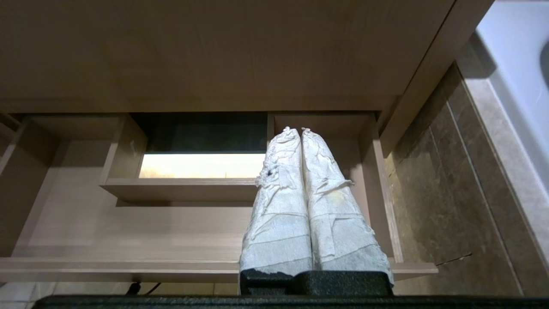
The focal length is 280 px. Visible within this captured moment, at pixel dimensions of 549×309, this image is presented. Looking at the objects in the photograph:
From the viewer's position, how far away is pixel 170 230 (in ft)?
2.263

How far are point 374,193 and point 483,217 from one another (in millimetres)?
225

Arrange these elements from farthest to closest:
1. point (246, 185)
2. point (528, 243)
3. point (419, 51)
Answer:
1. point (246, 185)
2. point (419, 51)
3. point (528, 243)

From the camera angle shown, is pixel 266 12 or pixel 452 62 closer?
pixel 266 12

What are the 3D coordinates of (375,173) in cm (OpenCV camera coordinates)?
(23.5, 4.3, 65.9)

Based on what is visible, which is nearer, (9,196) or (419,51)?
(419,51)

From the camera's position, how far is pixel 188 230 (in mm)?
689

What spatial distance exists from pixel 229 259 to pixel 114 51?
49.7cm

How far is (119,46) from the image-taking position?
480mm

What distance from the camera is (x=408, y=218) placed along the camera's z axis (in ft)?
2.436

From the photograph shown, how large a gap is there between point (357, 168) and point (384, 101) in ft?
0.699

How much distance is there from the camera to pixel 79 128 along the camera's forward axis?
0.752 meters

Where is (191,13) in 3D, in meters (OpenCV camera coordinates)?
(-0.134, -0.220, 0.427)

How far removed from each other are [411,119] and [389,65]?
208 millimetres

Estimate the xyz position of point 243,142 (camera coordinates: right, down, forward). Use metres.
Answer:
(-0.102, -0.039, 0.837)

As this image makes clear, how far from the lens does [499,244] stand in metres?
0.437

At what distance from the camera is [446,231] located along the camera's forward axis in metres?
0.576

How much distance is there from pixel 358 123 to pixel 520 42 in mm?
353

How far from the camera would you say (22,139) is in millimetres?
694

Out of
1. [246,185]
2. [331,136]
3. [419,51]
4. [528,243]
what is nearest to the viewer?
[528,243]

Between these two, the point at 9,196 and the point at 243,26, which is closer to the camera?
the point at 243,26

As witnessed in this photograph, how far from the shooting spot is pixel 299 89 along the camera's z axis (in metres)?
0.581

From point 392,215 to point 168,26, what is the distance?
56.0cm
